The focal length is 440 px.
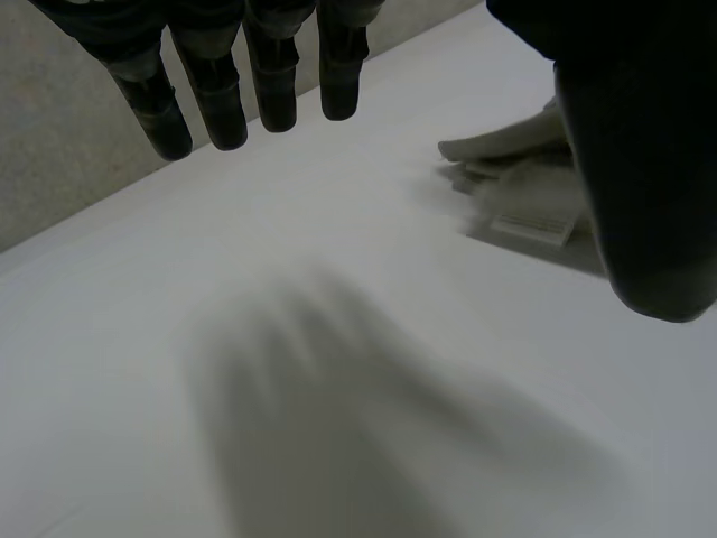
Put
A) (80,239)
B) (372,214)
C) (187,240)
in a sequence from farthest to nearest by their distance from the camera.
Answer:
(80,239) → (187,240) → (372,214)

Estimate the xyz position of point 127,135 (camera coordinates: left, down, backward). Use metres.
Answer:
(0.326, -0.193, -0.613)

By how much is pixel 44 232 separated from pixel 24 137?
12.3cm

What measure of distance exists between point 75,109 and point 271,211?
39.0 centimetres

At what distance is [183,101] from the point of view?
632 mm

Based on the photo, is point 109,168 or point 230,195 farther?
point 109,168

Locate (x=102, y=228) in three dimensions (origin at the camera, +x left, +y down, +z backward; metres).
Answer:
(0.304, -0.053, -0.516)

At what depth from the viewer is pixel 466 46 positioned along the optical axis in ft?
1.998

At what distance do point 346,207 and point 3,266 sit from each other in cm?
47.3

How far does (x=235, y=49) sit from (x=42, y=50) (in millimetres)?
240

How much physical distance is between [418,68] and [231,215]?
357mm

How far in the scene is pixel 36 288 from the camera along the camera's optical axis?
1.416 ft

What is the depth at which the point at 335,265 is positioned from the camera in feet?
0.900

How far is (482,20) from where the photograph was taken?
70.9cm

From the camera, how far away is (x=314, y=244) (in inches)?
11.98

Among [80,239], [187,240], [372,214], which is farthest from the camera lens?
[80,239]

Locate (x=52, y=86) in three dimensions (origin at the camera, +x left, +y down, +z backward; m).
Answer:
(0.389, -0.235, -0.551)

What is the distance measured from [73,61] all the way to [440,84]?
0.462 m

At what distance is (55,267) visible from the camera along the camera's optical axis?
46.3 cm

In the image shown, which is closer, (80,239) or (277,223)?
(277,223)

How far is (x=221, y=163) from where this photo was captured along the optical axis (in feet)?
1.818

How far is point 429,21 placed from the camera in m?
0.794

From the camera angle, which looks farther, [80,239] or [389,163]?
[80,239]
